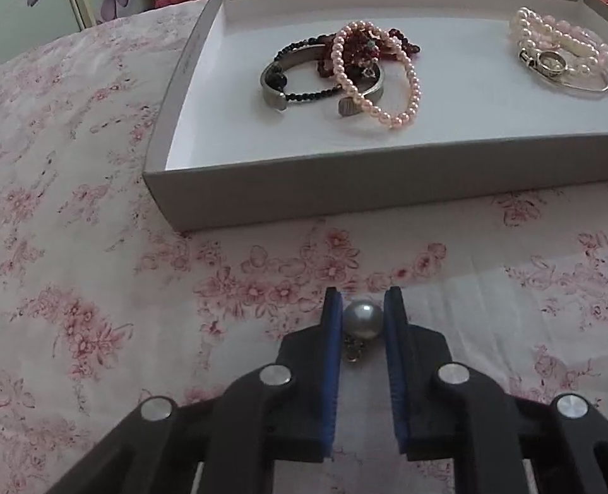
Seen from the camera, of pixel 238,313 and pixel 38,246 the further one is pixel 38,246.
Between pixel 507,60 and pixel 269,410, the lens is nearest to pixel 269,410.
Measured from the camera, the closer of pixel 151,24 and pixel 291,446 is pixel 291,446.
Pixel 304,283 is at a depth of 13.7 cm.
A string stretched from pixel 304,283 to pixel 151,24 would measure 30.4 cm.
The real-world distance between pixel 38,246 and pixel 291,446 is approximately 16.6 cm.
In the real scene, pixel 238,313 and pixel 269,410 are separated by 6.4 cm, point to point.
